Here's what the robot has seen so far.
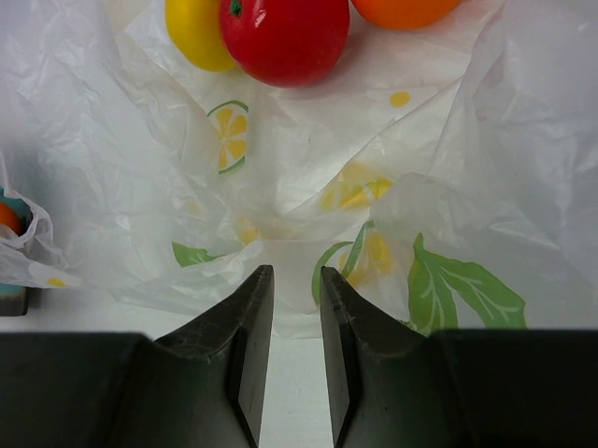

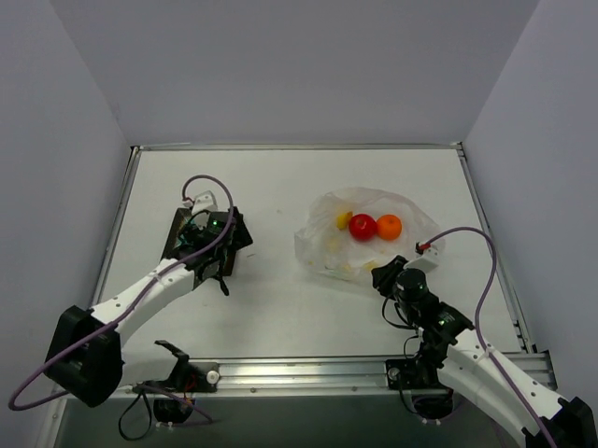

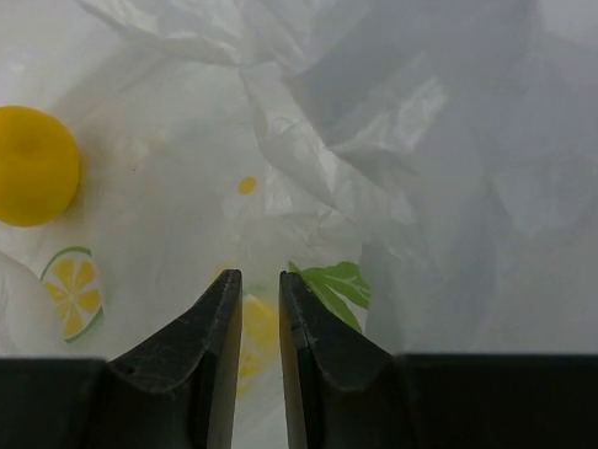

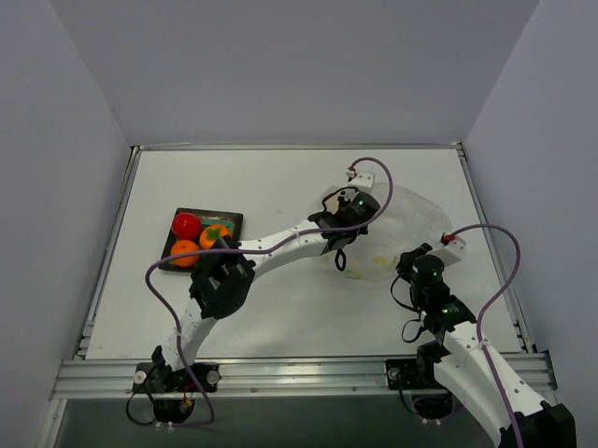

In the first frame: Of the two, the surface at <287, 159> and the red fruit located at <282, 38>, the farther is the surface at <287, 159>.
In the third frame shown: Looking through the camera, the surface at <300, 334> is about 9.4 centimetres away.
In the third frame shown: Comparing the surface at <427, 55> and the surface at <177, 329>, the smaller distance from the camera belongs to the surface at <177, 329>.
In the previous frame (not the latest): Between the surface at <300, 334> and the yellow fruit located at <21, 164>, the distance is 24.5 centimetres.
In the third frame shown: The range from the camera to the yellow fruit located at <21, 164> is 26.9 centimetres.
